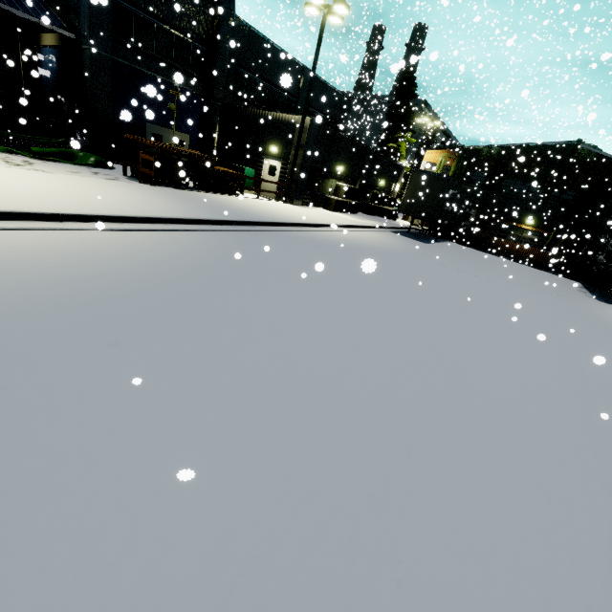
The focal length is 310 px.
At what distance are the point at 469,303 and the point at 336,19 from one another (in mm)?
17067

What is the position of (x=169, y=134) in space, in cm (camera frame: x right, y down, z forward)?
(-884, -1113, 1984)

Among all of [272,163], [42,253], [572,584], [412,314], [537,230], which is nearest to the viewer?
[572,584]

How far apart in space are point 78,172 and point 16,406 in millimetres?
13619

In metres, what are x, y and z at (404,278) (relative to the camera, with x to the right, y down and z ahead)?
(3.25, -0.90, 10.05)

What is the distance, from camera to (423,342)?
5.76 m

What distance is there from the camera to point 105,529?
1952mm

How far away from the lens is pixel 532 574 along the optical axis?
235 centimetres

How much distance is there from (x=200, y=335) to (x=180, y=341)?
0.31m

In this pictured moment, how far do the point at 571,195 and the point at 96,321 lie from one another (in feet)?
120

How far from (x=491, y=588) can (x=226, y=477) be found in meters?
2.08

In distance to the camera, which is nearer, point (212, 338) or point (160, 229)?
point (212, 338)

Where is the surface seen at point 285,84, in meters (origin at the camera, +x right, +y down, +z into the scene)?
(-0.19, -2.10, 2.90)

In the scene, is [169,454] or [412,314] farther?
[412,314]

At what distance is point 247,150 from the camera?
2112cm

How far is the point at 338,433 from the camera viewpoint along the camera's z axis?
3168mm

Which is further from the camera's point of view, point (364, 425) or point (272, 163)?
point (272, 163)

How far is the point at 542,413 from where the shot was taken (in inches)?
177

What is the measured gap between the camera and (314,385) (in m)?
3.79

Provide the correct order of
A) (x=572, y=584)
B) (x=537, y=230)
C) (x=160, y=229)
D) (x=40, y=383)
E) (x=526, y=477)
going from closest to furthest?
(x=572, y=584) → (x=40, y=383) → (x=526, y=477) → (x=160, y=229) → (x=537, y=230)

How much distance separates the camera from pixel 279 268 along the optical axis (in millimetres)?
7770

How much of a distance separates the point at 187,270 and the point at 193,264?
40cm

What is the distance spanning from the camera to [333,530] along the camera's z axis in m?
2.28
